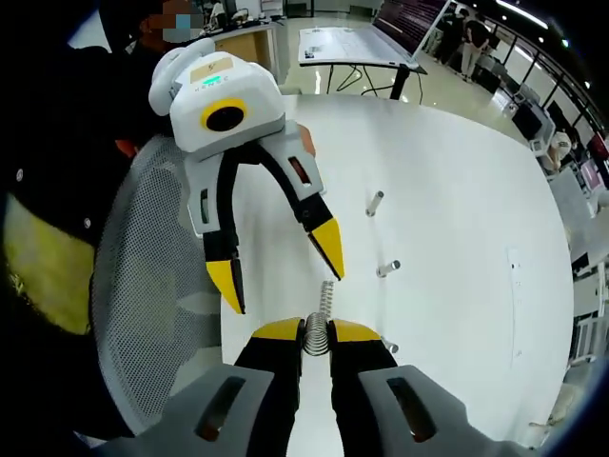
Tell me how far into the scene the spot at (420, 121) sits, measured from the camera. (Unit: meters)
Its depth is about 0.415 m.
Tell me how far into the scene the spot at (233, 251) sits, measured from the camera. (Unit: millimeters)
146 mm.
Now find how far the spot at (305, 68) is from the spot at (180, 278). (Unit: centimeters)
Roughly 262.4 cm in a straight line.
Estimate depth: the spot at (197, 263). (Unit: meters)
0.281 m or so.
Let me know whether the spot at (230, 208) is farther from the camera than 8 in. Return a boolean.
False
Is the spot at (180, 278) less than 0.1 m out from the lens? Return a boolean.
False
